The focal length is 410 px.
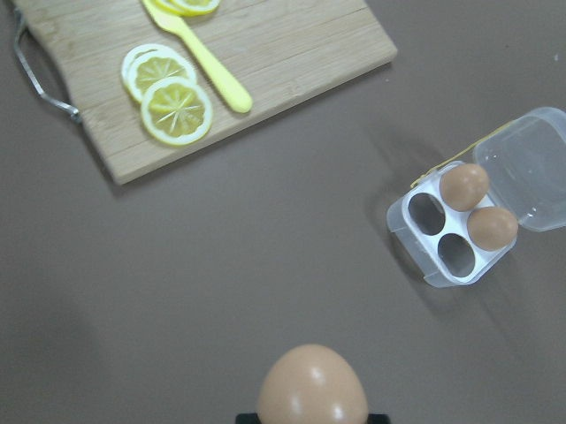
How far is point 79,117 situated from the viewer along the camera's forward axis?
34.6 cm

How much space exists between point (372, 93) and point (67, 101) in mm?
303

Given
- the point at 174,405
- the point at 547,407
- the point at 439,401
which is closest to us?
the point at 174,405

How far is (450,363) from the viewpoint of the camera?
15.09 inches

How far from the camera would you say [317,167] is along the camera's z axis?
405 millimetres

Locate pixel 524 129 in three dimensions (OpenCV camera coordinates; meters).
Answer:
(0.204, -0.072, 0.347)

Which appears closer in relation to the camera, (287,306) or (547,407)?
(287,306)

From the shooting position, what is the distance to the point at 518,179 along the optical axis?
38.7 centimetres

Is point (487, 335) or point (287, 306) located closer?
point (287, 306)

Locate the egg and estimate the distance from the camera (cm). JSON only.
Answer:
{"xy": [312, 388], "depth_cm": 14.3}

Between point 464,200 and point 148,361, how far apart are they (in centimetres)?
31.0

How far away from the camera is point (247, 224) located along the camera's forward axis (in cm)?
36.5

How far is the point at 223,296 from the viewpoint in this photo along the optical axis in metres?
0.34

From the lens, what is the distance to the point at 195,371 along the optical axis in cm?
31.7

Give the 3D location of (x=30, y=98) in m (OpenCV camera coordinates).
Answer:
(-0.210, -0.097, 0.341)

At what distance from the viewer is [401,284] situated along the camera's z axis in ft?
1.29

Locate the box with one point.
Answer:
(530, 167)

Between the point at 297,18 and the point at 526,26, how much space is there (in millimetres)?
361

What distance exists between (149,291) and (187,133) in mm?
134
